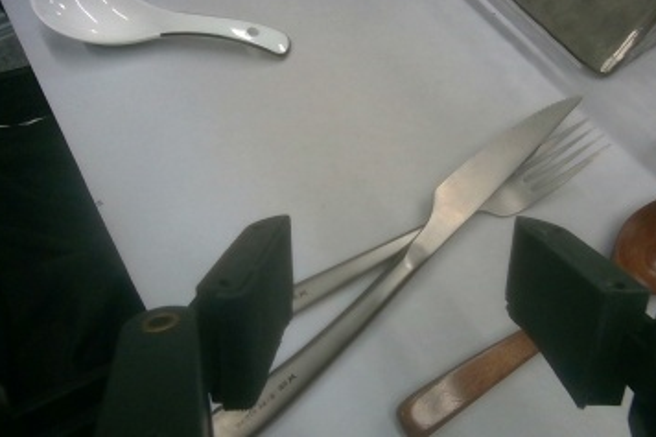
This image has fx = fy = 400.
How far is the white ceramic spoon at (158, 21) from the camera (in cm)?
21.2
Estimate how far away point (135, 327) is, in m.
0.065
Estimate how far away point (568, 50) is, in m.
0.234
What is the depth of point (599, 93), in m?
0.227
